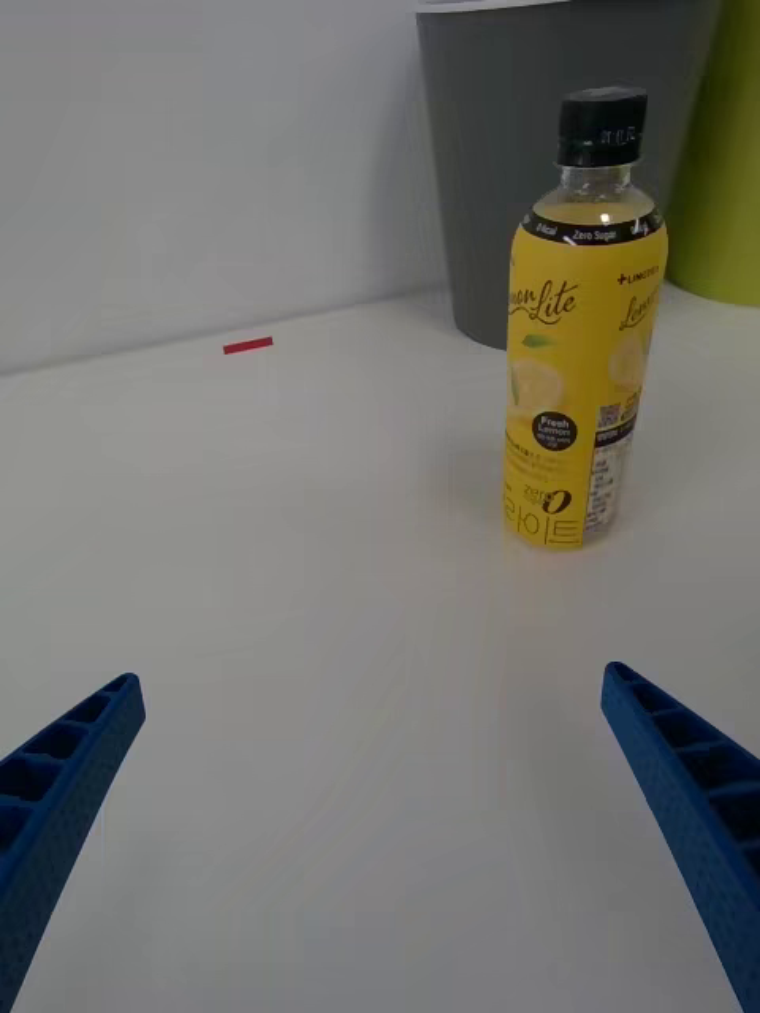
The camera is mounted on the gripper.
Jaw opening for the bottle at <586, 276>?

Around 6.1 cm across.

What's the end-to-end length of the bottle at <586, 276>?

Around 20.5 cm, longest side.

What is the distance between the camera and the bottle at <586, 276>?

I'd say 23.9 cm.

